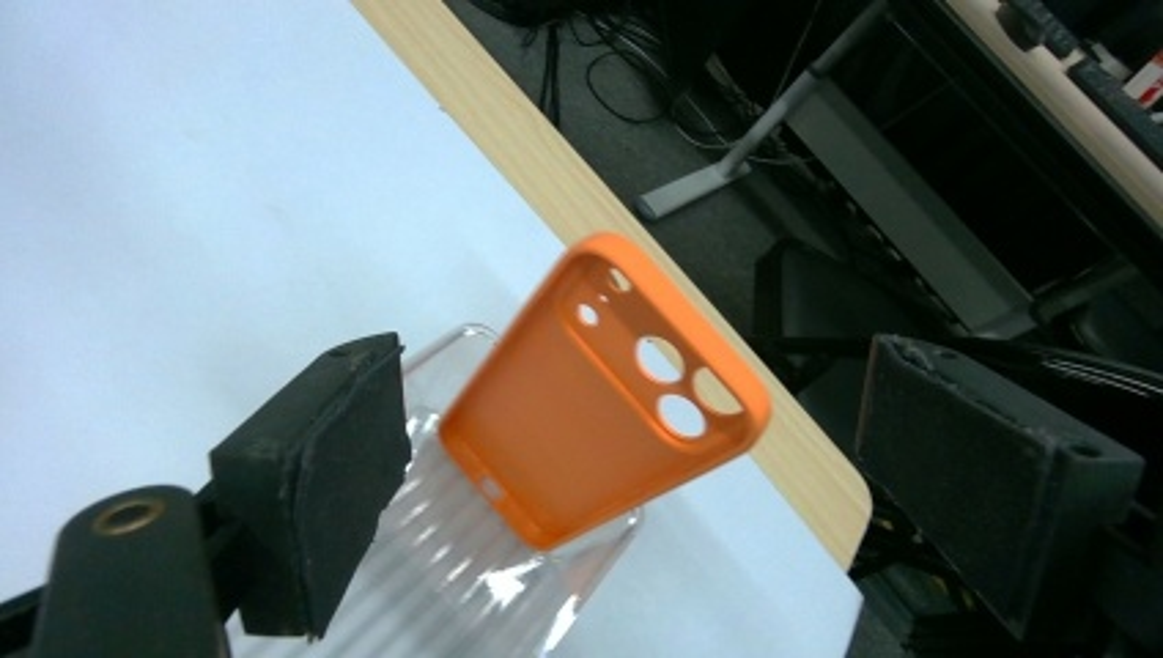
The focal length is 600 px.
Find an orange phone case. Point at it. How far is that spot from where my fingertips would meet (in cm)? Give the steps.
Where the fingertips would meet: pixel (627, 373), depth ≈ 11.2 cm
Orange phone case: pixel (588, 420), depth ≈ 20.9 cm
Ahead = object depth − fingertip depth = 20.9 − 11.2 = 9.7 cm
Right of the fingertips ≈ -0.6 cm
Down from the fingertips ≈ 2.4 cm
Distance = √(ahead² + right² + down²) = √(9.7² + (-0.6)² + 2.4²) = 10.0 cm
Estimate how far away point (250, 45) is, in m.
0.34
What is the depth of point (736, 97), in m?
1.84
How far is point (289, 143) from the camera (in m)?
0.32
